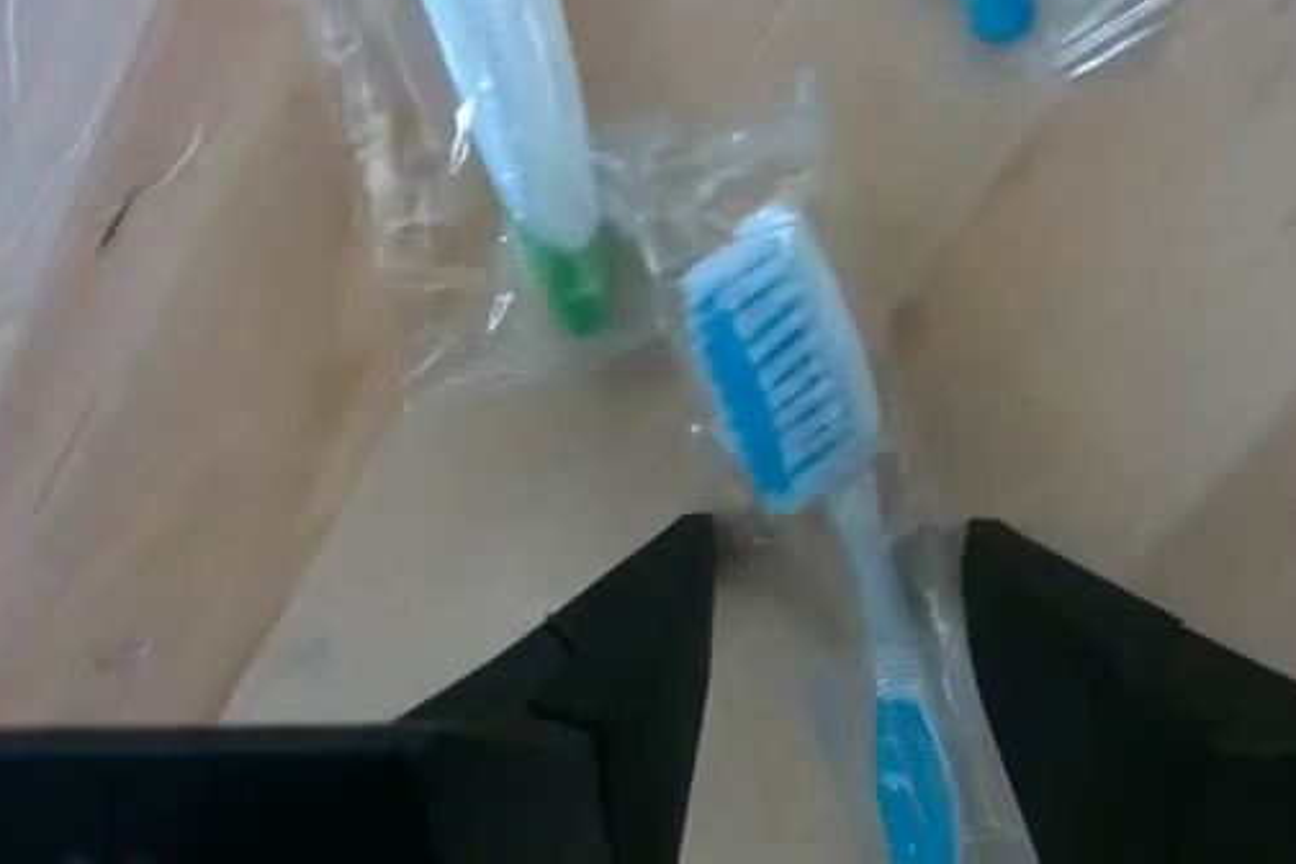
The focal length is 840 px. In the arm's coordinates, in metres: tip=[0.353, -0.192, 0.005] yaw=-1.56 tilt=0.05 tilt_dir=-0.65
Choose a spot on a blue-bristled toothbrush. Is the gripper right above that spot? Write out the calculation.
Blue-bristled toothbrush: pixel (793, 428)
Spot straight below the gripper: (836, 549)
Offset right in the picture: about -0.006 m
Offset up in the picture: about 0.020 m
Picture right, in the arm's axes = (cos(yaw), sin(yaw)) = (cos(-1.56), sin(-1.56)) = (0.011, -1.000)
Picture up, in the arm's axes = (-sin(yaw), cos(yaw)) = (1.000, 0.011)
Move = offset right * picture right + offset up * picture up = -0.006 * (0.011, -1.000) + 0.020 * (1.000, 0.011) = (0.020, 0.006) m
Goal = tip + move = (0.353, -0.192) + (0.020, 0.006) = (0.373, -0.186) m
Distance to move = sqrt(0.020^2 + 0.006^2) = 0.021 m
Lined up (within 0.02 m)? 0.021 >= 0.02, so no
